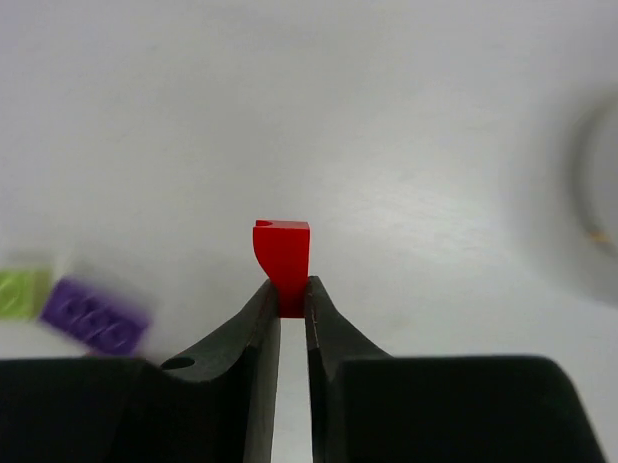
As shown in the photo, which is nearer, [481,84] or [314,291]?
[314,291]

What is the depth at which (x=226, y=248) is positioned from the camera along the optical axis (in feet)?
0.853

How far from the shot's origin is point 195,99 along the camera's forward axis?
267mm

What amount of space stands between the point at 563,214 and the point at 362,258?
0.452 ft

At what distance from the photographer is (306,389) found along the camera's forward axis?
254 millimetres

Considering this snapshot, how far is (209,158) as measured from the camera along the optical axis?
0.264 m

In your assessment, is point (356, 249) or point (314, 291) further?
point (356, 249)

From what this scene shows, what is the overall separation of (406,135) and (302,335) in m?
0.149

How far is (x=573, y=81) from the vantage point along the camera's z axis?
0.878 feet

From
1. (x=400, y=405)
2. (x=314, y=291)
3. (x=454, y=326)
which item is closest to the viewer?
(x=400, y=405)

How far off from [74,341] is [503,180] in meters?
0.291

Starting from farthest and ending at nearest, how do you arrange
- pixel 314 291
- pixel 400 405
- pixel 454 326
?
pixel 454 326 > pixel 314 291 > pixel 400 405

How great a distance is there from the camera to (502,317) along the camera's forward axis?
0.257 meters

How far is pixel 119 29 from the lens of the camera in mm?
270

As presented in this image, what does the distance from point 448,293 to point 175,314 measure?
0.179m

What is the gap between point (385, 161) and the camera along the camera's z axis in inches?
10.38

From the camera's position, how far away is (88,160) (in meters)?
0.264

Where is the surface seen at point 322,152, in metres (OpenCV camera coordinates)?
(0.009, -0.053, 0.264)

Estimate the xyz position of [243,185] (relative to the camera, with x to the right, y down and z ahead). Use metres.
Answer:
(-0.043, -0.031, 0.263)

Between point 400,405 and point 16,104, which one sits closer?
point 400,405

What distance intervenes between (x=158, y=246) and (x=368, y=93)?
0.173 m

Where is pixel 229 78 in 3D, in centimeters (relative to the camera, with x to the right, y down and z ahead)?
(-5.4, -10.4, 26.8)

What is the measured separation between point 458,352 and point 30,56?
0.351 m
